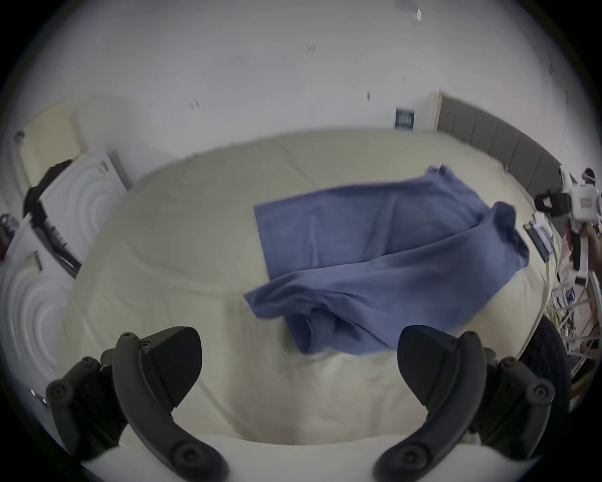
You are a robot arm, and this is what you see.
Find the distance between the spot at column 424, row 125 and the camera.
around 93.8 centimetres

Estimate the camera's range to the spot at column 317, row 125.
around 89.7 centimetres

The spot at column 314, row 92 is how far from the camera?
around 75.2 centimetres

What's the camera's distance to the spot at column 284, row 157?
around 54.7 centimetres

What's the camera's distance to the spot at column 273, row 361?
around 17.6 centimetres

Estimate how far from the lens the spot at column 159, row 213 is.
around 40.9 centimetres

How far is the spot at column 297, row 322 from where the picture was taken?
around 19.5 centimetres

